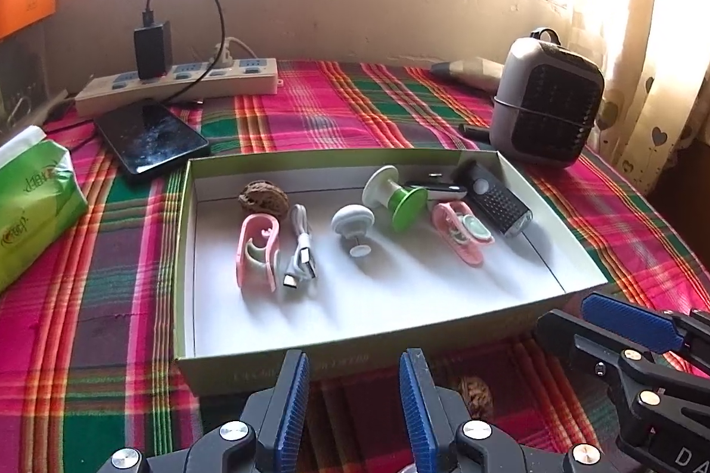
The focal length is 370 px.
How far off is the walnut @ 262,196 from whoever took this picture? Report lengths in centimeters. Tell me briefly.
The camera is separated from the walnut @ 262,196 by 21.3cm.
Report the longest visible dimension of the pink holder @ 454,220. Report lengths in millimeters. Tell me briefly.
Tip to tip, the pink holder @ 454,220 measures about 44mm.
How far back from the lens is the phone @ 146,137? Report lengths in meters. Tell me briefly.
The phone @ 146,137 lies at roughly 0.279m from the camera.
